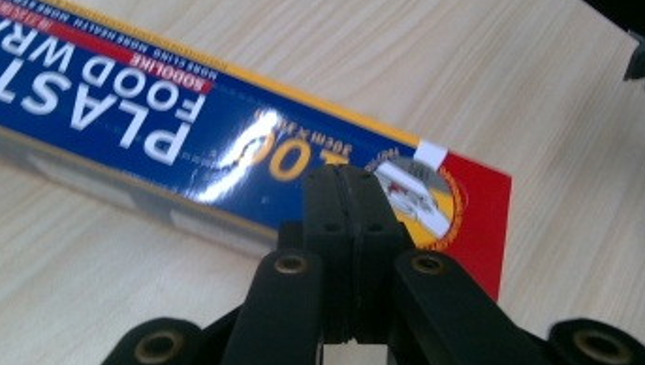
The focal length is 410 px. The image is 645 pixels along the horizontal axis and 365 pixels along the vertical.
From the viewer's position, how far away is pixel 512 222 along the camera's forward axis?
210mm

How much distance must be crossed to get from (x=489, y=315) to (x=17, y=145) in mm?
146

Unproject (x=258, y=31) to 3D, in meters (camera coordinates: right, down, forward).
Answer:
(-0.034, -0.080, 0.211)

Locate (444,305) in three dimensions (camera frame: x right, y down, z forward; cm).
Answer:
(1.8, 1.8, 6.3)

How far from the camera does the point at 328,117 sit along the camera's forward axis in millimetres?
144

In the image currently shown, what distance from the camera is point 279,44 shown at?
0.693ft

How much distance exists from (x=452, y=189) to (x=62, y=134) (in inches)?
5.13

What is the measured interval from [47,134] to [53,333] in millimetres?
75

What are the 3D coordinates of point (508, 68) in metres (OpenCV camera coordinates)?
(0.110, -0.068, 0.247)

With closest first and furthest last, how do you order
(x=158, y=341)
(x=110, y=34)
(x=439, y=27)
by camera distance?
1. (x=158, y=341)
2. (x=110, y=34)
3. (x=439, y=27)

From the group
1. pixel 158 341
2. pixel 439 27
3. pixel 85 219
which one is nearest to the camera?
pixel 158 341

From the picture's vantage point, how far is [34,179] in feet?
0.521

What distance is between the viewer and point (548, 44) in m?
0.264

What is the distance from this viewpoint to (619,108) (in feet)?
0.852

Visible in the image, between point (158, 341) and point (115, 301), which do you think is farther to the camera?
point (115, 301)

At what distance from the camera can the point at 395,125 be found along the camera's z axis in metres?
0.212

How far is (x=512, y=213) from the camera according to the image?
21.2cm

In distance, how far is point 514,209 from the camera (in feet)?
0.700

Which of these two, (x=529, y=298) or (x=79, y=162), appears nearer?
(x=79, y=162)

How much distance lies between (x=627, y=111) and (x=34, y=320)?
0.328 meters

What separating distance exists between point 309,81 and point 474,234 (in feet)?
0.366

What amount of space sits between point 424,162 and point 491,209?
0.095 feet

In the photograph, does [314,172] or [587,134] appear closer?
[314,172]
